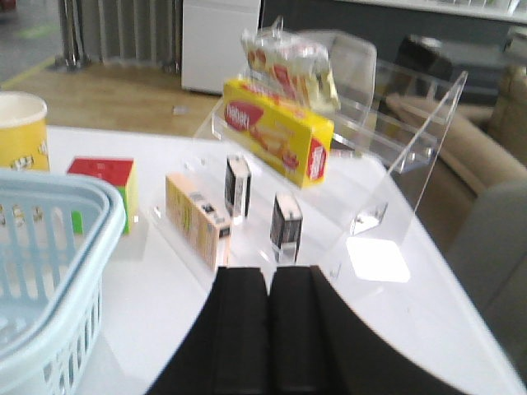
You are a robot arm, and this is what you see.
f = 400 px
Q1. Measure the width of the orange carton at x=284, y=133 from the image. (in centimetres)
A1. Approx. 9 centimetres

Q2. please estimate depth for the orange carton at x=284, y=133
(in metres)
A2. Approx. 0.50 metres

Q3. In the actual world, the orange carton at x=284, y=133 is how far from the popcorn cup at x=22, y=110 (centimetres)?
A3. Approx. 38 centimetres

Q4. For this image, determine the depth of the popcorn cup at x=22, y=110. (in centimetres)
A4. Approx. 59 centimetres

